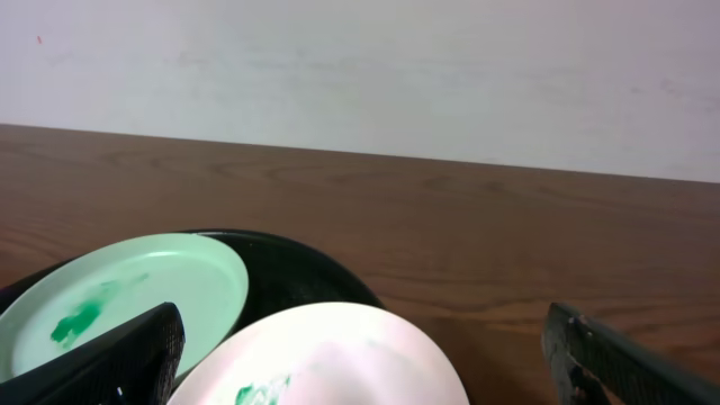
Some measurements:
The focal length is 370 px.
(1) Next target the white plate at 331,353: what gripper-frame move gets the fingertips there?
Solution: I can touch the white plate at 331,353 with my fingertips by moving 2.0 cm left, 14.4 cm down and 12.6 cm forward.
